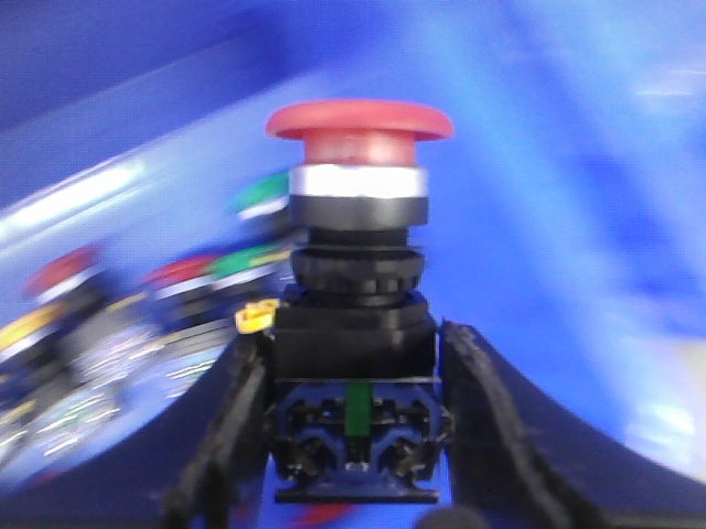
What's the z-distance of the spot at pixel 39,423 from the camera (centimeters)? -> 28.3
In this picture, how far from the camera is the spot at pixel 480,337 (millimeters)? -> 105
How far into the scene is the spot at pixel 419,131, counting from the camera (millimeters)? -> 106
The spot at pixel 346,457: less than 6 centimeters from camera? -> no
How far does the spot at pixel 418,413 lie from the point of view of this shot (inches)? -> 4.2
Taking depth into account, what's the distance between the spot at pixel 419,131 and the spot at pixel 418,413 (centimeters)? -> 5.5
